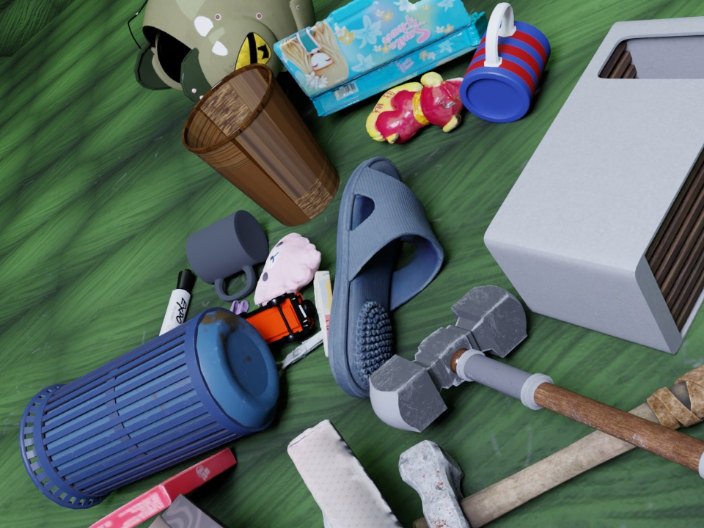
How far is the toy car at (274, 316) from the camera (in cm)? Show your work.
Endpoints: (258, 332), (314, 306)
True size ≈ 6.7 cm
Size in pixels = √((314 - 258)² + (332 - 306)²) = 62 px
Focal length ≈ 670 px
Depth = focal length · true size / size in pixels = 670 · 6.7 / 62 = 72.4 cm
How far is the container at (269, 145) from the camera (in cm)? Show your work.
Endpoints: (204, 94), (334, 196)
True size ≈ 20.2 cm
Size in pixels = √((334 - 204)² + (196 - 94)²) = 165 px
Depth = focal length · true size / size in pixels = 670 · 20.2 / 165 = 82.0 cm
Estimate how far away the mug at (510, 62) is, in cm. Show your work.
Endpoints: (527, 23), (484, 120)
True size ≈ 11.1 cm
Size in pixels = √((527 - 484)² + (120 - 23)²) = 106 px
Depth = focal length · true size / size in pixels = 670 · 11.1 / 106 = 70.2 cm
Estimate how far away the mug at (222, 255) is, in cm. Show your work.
Endpoints: (191, 270), (265, 232)
True size ≈ 10.4 cm
Size in pixels = √((265 - 191)² + (270 - 232)²) = 83 px
Depth = focal length · true size / size in pixels = 670 · 10.4 / 83 = 84.0 cm
